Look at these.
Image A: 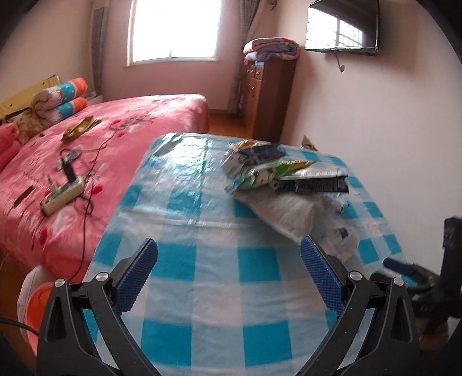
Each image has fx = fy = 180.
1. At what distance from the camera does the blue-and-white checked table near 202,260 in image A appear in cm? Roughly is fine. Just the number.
22
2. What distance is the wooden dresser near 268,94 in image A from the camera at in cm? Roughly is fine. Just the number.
147
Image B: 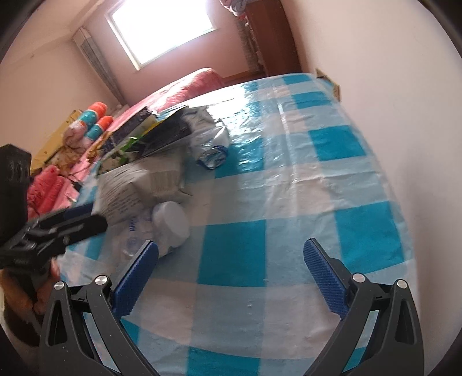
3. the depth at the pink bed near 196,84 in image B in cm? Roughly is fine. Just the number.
112
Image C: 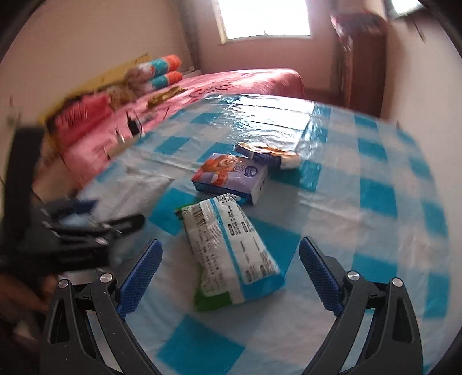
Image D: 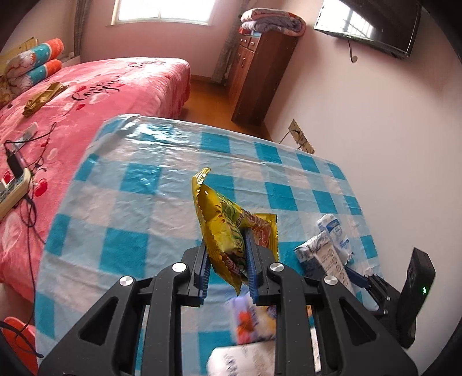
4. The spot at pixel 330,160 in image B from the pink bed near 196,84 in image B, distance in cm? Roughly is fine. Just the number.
128
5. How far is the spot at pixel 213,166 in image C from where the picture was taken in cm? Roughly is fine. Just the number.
20
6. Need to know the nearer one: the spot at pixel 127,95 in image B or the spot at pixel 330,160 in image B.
spot at pixel 330,160 in image B
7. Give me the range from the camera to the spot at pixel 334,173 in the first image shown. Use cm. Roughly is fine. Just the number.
25
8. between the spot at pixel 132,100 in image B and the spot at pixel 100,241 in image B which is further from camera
spot at pixel 132,100 in image B
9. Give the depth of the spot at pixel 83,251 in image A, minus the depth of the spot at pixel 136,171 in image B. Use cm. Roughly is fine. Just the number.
11
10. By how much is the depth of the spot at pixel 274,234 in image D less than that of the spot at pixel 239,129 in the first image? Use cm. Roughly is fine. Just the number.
202
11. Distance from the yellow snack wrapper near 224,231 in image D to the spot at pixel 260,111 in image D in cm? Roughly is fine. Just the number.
167
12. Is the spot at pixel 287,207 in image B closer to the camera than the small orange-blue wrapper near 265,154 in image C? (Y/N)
Y
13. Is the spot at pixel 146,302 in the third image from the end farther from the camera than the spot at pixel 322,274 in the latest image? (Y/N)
N
